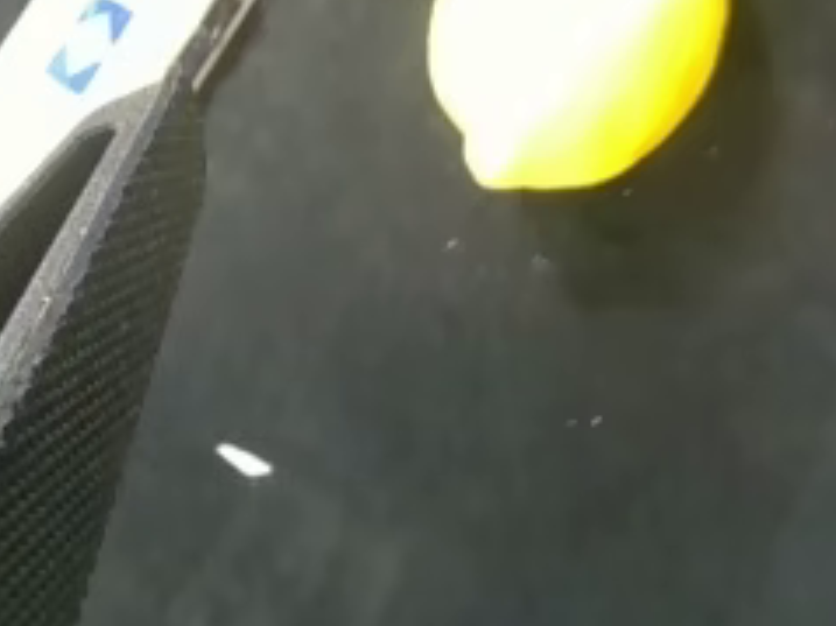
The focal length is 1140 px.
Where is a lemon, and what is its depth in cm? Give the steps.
Position in the image: (578, 26)
Endpoints: (428, 27), (725, 27)
Size in pixels = 725 - 428 = 297 px
Physical size ≈ 7.3 cm
Depth = focal length · physical size / size in pixels = 1140 · 7.3 / 297 = 28.0 cm
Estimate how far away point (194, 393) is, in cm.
32.0
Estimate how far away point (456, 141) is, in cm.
31.7
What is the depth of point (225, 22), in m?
0.35
